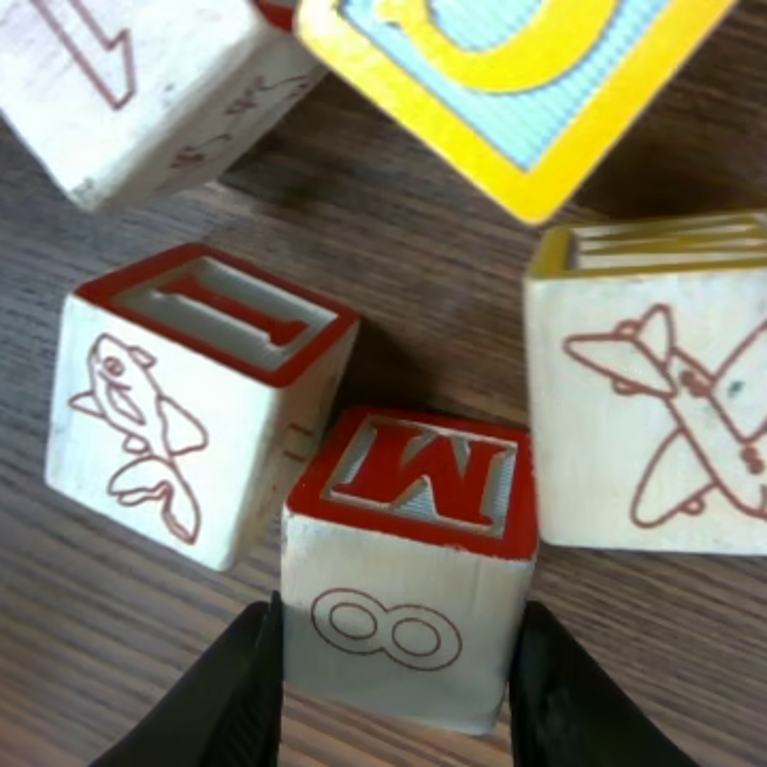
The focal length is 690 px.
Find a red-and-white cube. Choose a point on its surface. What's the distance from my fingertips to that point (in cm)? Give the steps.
Where the fingertips would meet: at (396, 635), depth ≈ 9.5 cm
Red-and-white cube: at (412, 518), depth ≈ 8.4 cm
Forward = object depth - fingertip depth = 8.4 - 9.5 = -1.1 cm
Right of the fingertips ≈ 0.2 cm
Down from the fingertips ≈ -1.8 cm
Distance = √(forward² + right² + down²) = √((-1.1)² + 0.2² + (-1.8)²) = 2.1 cm
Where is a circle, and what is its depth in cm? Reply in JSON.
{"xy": [420, 638], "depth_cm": 8.6}
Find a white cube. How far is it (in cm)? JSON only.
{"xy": [695, 312], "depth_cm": 6.2}
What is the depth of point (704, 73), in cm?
8.0
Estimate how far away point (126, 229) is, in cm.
11.0
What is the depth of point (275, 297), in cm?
9.9
